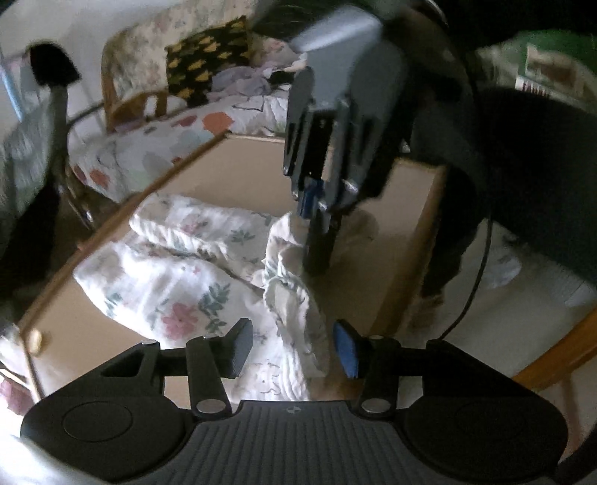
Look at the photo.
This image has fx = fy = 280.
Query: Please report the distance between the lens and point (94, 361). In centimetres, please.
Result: Roughly 19.1 centimetres.
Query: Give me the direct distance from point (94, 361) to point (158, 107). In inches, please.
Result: About 42.0 inches apart.
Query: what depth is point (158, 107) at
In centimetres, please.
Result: It's roughly 90.8 centimetres from the lens.
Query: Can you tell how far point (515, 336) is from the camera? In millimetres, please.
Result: Depth: 657 millimetres.
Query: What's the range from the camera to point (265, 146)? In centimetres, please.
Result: I'd estimate 38.2 centimetres.
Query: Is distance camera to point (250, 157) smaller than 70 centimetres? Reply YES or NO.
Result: YES
